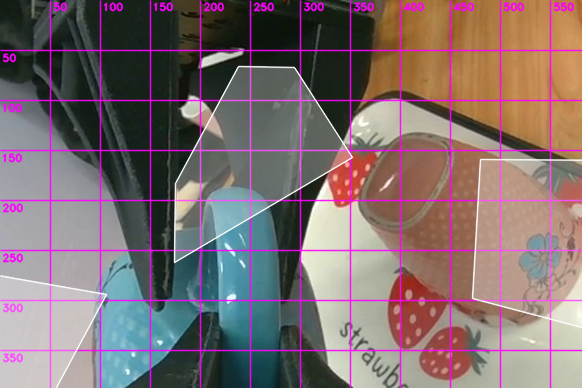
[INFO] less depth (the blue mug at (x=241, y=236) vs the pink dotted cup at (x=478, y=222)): The blue mug.
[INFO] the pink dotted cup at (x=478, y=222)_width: 72 mm.
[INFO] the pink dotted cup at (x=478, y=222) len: 119 mm.
